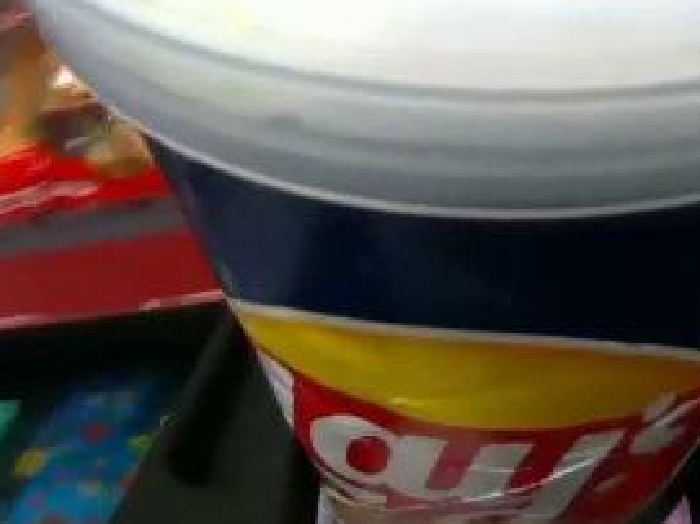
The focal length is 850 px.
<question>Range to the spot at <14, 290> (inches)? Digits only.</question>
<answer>18.9</answer>
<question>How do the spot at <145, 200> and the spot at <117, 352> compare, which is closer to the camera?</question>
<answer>spot at <145, 200></answer>
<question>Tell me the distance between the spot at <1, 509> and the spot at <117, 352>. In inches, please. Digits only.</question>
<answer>8.0</answer>
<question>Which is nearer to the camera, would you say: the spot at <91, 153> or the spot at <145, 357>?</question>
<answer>spot at <91, 153></answer>
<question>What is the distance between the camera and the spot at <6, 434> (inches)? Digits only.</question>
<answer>38.8</answer>
